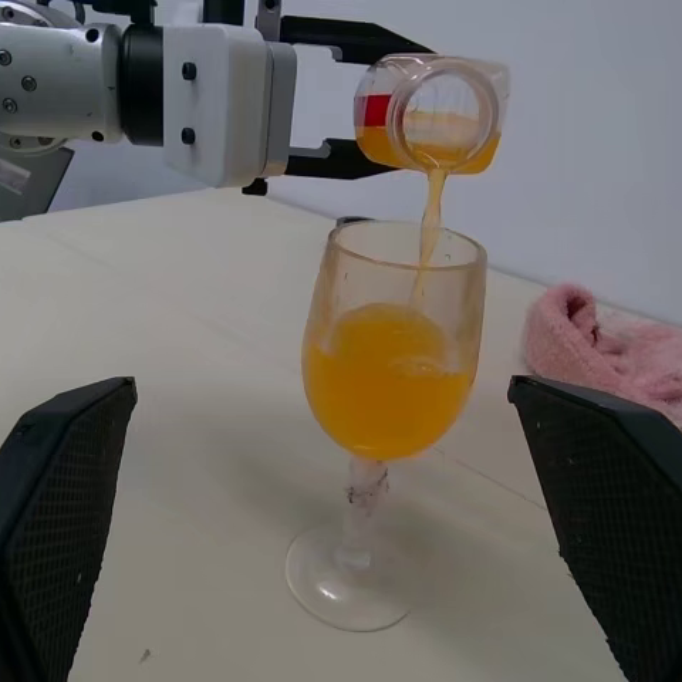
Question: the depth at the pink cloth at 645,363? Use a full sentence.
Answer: Looking through the camera, the pink cloth at 645,363 is about 16.1 in away.

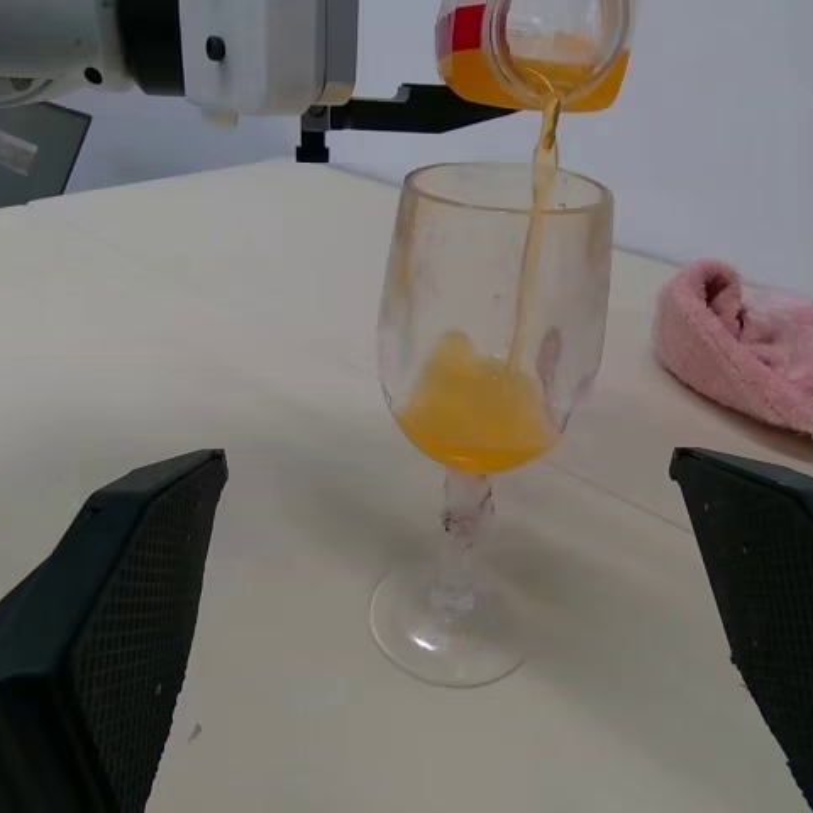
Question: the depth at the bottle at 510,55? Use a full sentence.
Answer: Looking through the camera, the bottle at 510,55 is about 7.6 in away.

